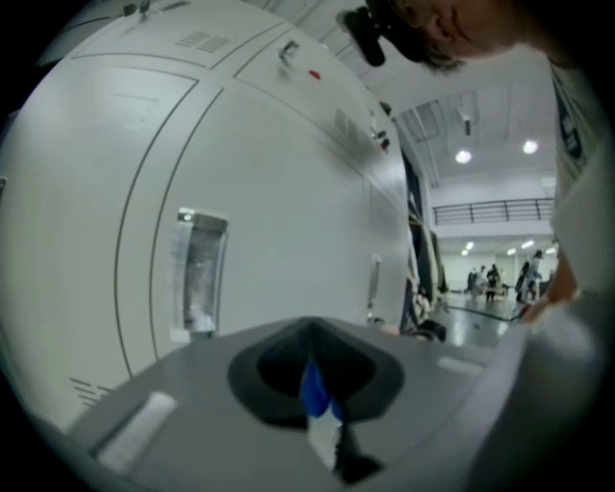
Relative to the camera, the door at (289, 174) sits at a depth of 0.156 m.
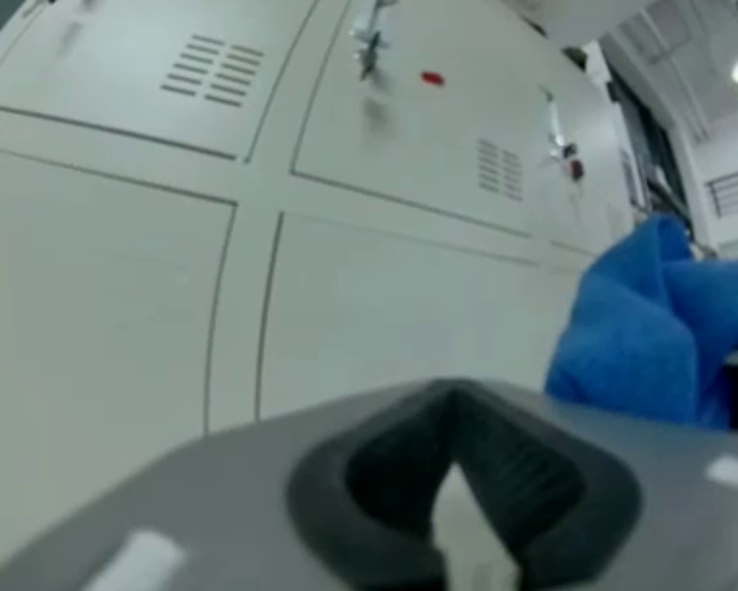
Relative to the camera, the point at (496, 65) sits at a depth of 0.298 m.
